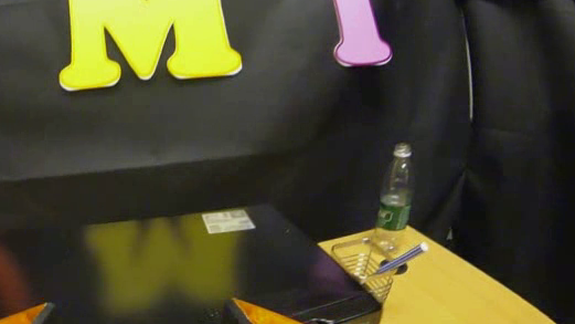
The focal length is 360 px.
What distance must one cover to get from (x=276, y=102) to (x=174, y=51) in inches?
8.26

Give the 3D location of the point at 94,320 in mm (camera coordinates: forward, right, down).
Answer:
(167, -105, 110)

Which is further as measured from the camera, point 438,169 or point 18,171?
point 438,169

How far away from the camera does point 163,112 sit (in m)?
0.553

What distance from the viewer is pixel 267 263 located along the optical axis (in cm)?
25.9

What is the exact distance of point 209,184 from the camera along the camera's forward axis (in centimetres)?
61.3

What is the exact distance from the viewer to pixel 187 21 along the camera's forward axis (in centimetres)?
55.2

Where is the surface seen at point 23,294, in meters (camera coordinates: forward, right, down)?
(0.173, -0.167, 0.108)

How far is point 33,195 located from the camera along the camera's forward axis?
470 mm

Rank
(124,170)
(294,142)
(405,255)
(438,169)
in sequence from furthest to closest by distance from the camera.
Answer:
(438,169) > (294,142) > (124,170) > (405,255)

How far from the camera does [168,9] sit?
0.533m

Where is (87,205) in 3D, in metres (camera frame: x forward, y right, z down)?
(0.519, -0.331, 0.086)

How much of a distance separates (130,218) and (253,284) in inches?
16.26

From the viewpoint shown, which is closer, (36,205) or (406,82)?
(36,205)

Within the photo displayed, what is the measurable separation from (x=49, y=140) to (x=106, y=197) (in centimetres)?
14.8

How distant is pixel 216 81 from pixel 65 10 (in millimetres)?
299

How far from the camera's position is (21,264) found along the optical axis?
21.1cm

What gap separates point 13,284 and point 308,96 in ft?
1.952

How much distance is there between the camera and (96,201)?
0.525 metres

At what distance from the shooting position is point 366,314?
7.79 inches

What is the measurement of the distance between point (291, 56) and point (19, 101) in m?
0.497

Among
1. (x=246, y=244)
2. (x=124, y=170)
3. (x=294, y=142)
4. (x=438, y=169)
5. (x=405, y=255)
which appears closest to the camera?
(x=246, y=244)
